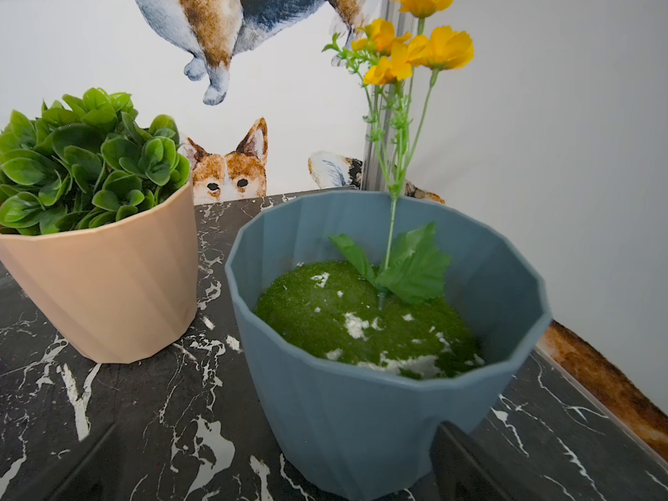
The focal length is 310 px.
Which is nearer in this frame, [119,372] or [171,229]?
[171,229]

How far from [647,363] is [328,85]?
17.32 inches

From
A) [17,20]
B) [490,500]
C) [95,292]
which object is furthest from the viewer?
[17,20]

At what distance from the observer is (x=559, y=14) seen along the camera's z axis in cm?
30.7

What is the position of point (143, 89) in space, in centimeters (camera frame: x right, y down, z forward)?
(-25.8, -20.4, 38.9)

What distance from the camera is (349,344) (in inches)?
6.66

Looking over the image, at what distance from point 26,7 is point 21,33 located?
0.03 meters

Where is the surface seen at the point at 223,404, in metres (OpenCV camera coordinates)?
(-0.080, 0.103, 0.212)

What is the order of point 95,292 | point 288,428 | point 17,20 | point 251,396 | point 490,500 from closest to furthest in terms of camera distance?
point 490,500 < point 288,428 < point 95,292 < point 251,396 < point 17,20

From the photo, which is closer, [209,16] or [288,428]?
[288,428]

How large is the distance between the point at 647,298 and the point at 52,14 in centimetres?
62.9

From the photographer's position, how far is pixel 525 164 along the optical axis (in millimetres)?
348

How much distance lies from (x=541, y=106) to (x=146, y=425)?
412mm

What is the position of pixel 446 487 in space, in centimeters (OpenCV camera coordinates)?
(3.0, 6.2, 9.3)

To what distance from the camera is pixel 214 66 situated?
410 mm

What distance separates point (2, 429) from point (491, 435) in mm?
328

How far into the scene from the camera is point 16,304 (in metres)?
0.26

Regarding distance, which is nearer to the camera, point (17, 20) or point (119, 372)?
point (119, 372)

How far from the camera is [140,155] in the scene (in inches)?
7.58

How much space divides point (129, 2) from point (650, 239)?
54.6 centimetres

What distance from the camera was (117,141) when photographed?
185 millimetres

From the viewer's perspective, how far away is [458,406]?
109 mm

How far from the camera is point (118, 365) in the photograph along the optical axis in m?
0.23
